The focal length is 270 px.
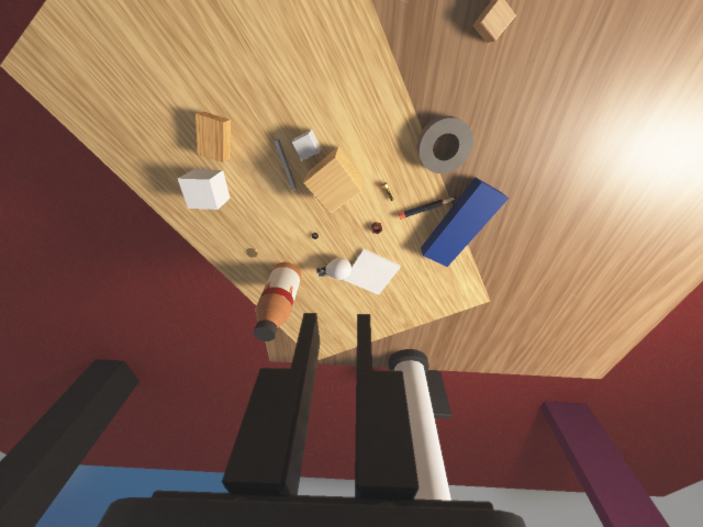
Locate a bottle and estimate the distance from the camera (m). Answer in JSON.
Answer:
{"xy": [276, 300], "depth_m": 0.389}

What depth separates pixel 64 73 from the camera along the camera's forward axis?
0.32 m

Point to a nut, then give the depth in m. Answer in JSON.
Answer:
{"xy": [377, 231], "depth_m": 0.418}

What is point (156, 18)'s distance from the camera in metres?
0.28

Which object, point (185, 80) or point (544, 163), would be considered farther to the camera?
point (544, 163)

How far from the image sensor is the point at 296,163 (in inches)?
14.46

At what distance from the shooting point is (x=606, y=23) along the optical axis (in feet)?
0.91

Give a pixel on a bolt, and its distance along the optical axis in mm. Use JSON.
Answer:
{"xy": [385, 187], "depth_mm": 373}

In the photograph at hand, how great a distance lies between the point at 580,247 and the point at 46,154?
206.6 centimetres

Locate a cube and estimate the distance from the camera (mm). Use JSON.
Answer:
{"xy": [307, 145], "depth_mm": 330}

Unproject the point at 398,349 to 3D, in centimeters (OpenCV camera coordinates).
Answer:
(10.4, 19.2, 59.5)

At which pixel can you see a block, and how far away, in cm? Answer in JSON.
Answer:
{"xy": [334, 180], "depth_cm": 32.7}

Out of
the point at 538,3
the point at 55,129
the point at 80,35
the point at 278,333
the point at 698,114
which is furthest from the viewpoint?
the point at 55,129

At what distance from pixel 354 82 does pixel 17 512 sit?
283.0cm

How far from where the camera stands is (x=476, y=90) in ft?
1.03

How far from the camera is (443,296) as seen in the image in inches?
19.67

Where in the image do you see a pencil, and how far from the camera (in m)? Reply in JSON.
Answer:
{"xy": [424, 208], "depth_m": 0.388}

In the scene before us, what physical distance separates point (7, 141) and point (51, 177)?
194 millimetres

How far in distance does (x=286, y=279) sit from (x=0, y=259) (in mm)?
2405

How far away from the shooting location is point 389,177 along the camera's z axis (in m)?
0.37

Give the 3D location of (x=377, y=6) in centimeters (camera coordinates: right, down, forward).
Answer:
(2.6, -26.4, 27.4)

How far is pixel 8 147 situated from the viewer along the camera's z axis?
1263mm

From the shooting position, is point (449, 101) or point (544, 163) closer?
point (449, 101)
